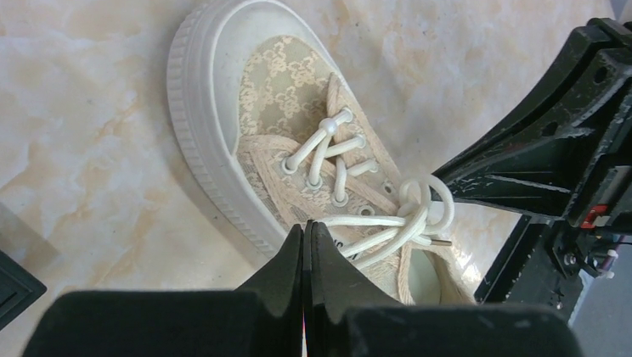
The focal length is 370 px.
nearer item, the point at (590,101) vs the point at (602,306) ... The point at (590,101)
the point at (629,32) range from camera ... 7.4 inches
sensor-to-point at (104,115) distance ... 7.3 inches
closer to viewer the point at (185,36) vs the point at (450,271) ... The point at (185,36)
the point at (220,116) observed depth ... 6.8 inches
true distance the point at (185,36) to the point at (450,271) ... 7.7 inches
